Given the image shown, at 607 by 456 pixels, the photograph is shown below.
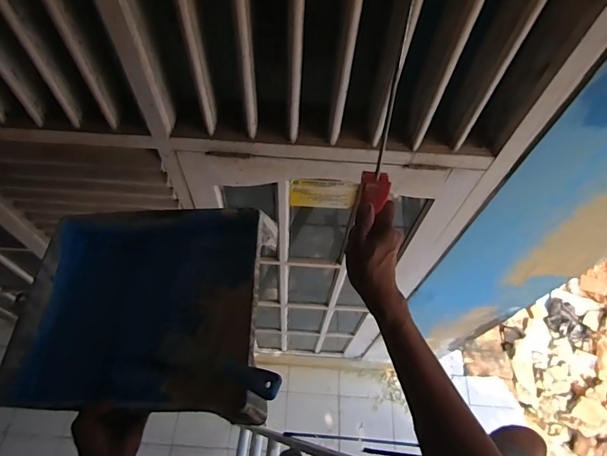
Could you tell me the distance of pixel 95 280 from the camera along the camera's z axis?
2.048ft

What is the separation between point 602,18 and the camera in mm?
506

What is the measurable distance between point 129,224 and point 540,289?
1.212 meters

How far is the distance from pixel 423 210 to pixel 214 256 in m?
0.533

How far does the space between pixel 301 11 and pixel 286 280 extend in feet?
3.058

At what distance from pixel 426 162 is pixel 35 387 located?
2.440 feet

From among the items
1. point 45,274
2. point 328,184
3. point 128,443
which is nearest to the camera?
point 128,443

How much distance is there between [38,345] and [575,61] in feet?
2.901

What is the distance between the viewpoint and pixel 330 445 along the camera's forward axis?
2.347 metres

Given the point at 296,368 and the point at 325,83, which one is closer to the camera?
the point at 325,83

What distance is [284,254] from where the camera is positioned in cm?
114.3

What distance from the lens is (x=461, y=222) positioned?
0.947 meters

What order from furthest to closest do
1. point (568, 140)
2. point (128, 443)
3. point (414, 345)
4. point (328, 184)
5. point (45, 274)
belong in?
point (328, 184) > point (568, 140) > point (45, 274) > point (128, 443) > point (414, 345)

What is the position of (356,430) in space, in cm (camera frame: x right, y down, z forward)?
(32.4, 124.5, 240.3)

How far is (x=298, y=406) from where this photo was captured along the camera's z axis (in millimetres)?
2441

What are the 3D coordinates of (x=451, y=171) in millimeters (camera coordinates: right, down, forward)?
(299, -115, 783)

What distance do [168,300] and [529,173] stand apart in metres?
0.717

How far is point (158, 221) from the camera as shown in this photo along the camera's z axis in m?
0.660

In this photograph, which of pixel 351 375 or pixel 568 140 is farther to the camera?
pixel 351 375

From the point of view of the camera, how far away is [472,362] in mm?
2582

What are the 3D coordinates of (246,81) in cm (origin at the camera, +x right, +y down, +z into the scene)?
(-9.3, -23.5, 61.8)

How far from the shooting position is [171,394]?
0.527 meters
